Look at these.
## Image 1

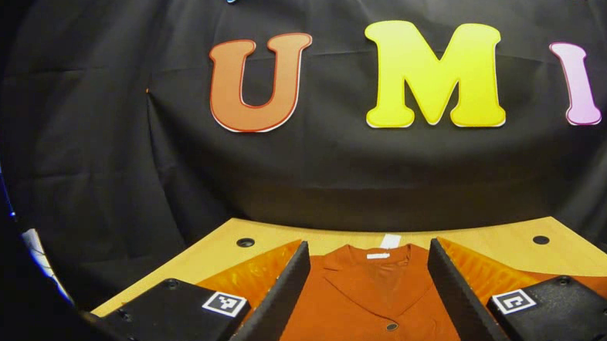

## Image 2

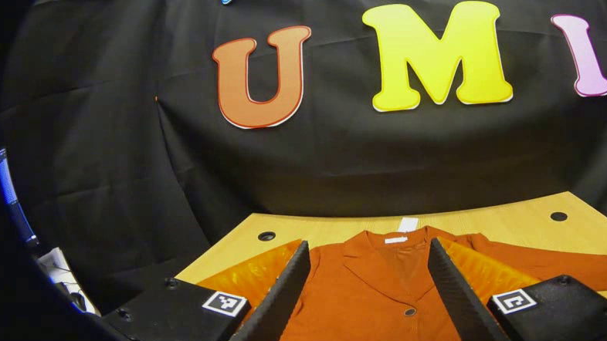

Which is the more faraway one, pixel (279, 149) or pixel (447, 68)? pixel (279, 149)
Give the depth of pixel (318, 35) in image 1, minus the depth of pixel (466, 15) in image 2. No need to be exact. 7 inches
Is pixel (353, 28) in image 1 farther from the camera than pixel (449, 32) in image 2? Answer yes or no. yes
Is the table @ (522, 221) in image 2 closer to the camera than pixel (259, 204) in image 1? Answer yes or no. yes
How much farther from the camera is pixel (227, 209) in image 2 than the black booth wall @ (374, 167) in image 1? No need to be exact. 13 inches
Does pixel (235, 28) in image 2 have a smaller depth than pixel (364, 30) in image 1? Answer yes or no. no
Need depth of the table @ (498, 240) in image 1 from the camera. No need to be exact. 20 inches
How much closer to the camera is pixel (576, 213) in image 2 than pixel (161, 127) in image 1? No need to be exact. 17 inches
